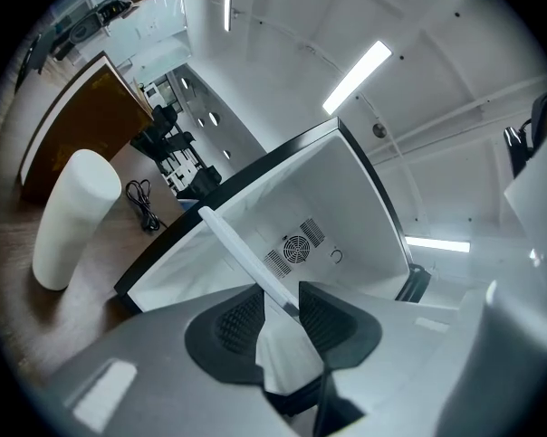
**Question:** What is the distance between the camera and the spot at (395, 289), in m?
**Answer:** Its depth is about 0.226 m.

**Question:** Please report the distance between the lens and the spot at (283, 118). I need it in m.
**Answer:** It's roughly 2.632 m from the lens.

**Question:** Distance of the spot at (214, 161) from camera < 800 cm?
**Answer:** Yes.

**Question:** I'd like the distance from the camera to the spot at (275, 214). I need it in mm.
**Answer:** About 370 mm.

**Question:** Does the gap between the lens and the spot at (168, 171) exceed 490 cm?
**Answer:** No.

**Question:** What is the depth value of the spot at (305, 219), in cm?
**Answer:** The depth is 38.6 cm.

